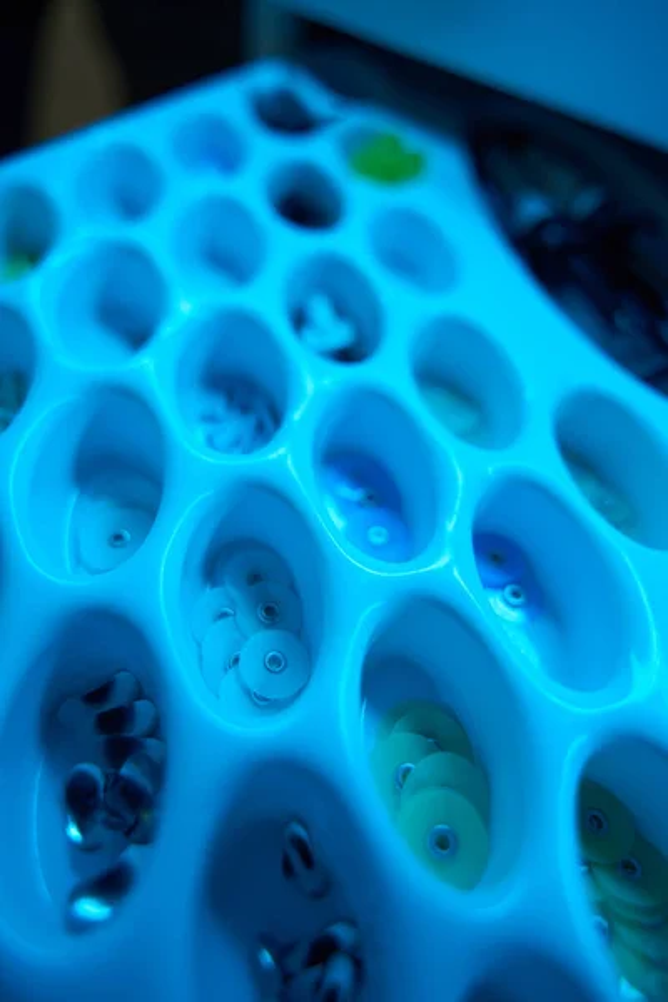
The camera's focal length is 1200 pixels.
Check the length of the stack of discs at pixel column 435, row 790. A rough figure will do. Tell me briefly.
That's around 2 cm.
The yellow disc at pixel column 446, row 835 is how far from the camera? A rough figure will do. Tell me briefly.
About 14 cm.
